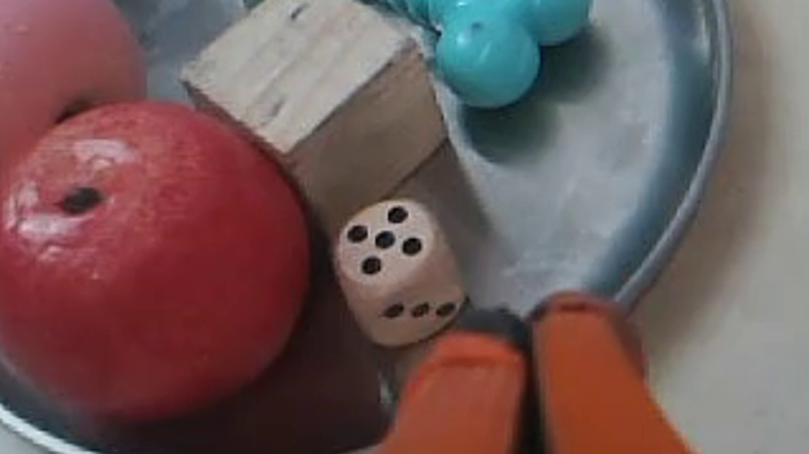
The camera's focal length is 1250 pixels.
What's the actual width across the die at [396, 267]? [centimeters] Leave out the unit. 2.9
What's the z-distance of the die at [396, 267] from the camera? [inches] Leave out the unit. 12.8
